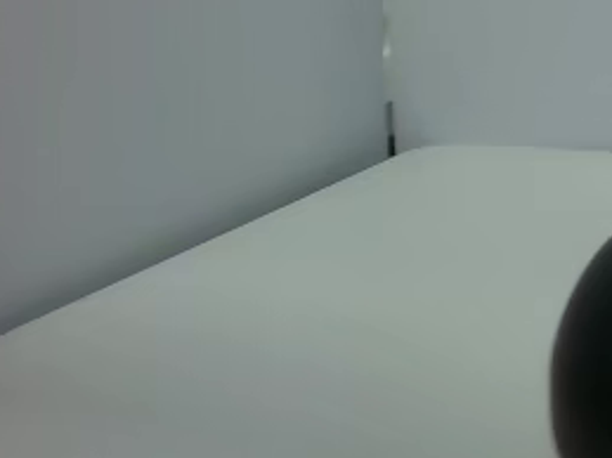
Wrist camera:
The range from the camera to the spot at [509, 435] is 42.6 centimeters.
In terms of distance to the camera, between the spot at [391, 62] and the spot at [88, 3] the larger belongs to the spot at [391, 62].
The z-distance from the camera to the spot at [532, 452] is 41.3 centimeters.
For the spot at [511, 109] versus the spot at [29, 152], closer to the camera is the spot at [29, 152].
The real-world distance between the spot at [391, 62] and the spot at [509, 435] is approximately 41.8 centimeters.
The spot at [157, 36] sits 62.7 centimeters from the camera.
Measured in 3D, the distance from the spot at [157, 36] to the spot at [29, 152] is 9.4 centimeters.
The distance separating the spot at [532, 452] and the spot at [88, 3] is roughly 27.9 centimeters.
